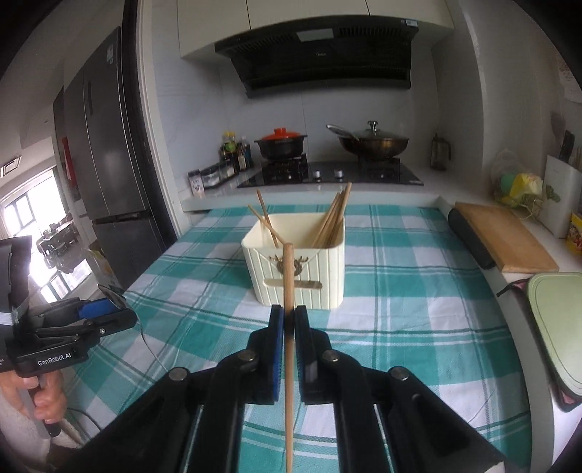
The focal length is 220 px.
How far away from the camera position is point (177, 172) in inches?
33.92

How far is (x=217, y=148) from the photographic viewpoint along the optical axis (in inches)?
44.71

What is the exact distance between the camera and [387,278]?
41.4 cm

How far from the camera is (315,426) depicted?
0.21 m

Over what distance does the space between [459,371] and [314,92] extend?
4.304 feet

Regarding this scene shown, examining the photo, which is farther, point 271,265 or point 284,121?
point 284,121

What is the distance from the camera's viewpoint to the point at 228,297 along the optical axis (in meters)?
0.43

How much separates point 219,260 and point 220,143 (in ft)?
3.00

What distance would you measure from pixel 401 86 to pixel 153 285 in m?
1.34

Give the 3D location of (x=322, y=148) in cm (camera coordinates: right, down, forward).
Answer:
(20.0, -58.6, 117.2)

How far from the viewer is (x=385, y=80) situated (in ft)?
2.61

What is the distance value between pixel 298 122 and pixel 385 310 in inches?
44.86

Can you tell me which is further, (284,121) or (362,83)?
(284,121)

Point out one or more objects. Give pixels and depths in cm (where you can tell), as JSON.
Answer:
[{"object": "wooden chopstick", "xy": [288, 284], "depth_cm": 13.8}, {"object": "wooden cutting board", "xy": [506, 240]}, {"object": "green board", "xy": [557, 328]}, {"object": "fridge", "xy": [109, 164], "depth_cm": 82.7}]

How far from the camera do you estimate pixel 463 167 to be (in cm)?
71.0

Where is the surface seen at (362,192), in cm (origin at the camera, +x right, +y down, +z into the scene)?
(24.7, -19.6, 69.2)

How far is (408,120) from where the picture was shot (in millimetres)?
934

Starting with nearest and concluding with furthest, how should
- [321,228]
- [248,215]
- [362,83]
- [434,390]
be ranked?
[434,390]
[321,228]
[248,215]
[362,83]
